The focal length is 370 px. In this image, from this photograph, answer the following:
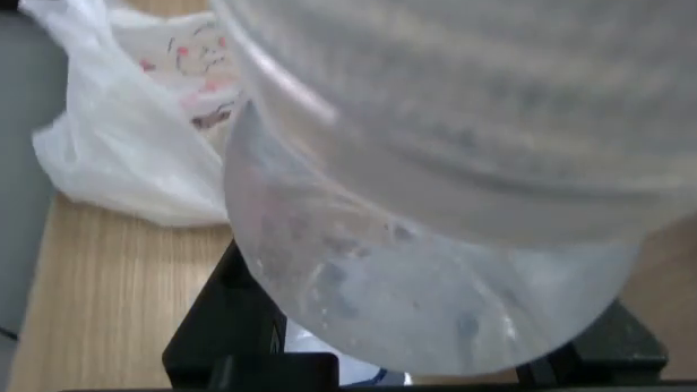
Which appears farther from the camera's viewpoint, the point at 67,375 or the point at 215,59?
the point at 215,59

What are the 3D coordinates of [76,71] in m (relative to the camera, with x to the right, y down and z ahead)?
(-0.185, -0.085, 0.250)

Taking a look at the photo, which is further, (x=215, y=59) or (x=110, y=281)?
(x=215, y=59)

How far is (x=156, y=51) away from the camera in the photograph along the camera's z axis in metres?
0.346

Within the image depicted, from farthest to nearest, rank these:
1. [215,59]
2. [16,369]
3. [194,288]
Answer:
[215,59]
[194,288]
[16,369]

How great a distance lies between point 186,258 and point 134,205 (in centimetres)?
5.8

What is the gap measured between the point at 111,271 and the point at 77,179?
73 mm

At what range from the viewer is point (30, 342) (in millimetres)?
237

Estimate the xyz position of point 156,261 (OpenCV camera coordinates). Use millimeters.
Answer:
(-155, 53, 298)

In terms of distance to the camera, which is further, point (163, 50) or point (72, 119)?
point (163, 50)

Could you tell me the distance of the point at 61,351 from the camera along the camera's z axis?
0.240 meters

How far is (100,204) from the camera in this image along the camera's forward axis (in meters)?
0.299

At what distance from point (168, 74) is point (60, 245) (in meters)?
0.182

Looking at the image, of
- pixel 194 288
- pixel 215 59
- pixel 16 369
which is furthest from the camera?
pixel 215 59

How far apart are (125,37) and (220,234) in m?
0.194

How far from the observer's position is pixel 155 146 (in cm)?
27.2

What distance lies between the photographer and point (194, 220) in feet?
1.029

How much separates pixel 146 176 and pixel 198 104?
5.07 inches

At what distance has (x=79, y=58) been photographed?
0.807 ft

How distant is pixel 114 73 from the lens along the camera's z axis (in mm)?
249

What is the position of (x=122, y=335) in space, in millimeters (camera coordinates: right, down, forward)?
(-158, 97, 258)

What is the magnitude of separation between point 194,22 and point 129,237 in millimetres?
210

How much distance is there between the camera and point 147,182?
10.76 inches
